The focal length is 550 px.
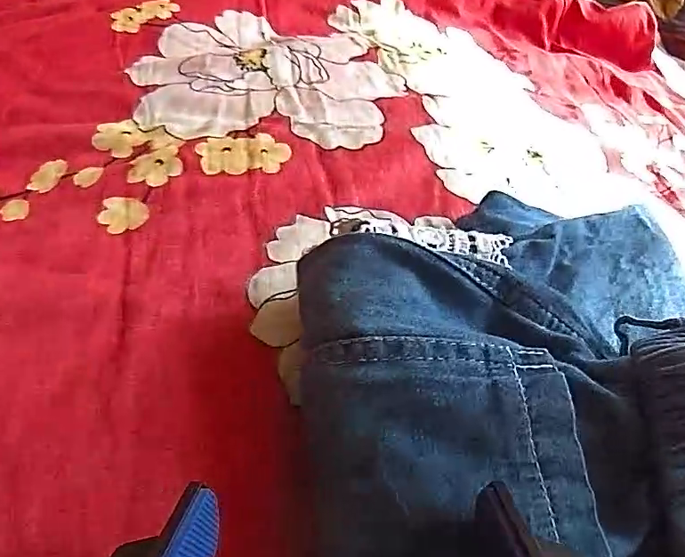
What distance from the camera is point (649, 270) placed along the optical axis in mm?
221

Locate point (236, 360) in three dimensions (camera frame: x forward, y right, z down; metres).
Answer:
(0.180, -0.036, 0.027)

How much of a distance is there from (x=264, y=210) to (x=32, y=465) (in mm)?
139

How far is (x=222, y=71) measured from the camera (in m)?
0.301

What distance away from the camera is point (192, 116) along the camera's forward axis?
0.270 metres

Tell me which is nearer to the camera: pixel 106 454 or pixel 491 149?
pixel 106 454

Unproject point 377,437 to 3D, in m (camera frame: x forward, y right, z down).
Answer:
(0.136, 0.009, 0.040)

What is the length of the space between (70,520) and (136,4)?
12.62 inches

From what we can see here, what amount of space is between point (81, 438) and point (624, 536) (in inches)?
6.37

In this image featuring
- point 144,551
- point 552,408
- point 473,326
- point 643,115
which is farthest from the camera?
point 643,115

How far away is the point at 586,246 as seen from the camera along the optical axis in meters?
0.223

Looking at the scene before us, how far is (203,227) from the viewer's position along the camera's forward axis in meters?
0.222

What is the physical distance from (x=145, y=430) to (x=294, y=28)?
1.008 feet

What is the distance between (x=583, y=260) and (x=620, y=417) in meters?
0.096

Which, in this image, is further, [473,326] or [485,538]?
[473,326]

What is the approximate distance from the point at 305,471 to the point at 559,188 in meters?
0.225

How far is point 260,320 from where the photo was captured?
193 mm

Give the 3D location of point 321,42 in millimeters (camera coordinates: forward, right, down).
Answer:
(347, -14, -161)

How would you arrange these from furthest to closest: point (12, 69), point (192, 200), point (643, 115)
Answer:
point (643, 115), point (12, 69), point (192, 200)

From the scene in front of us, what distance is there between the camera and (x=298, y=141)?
0.267 metres

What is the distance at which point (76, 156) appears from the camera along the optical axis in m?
0.244

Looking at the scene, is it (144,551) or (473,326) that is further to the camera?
(473,326)

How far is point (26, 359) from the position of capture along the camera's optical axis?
16.7 centimetres
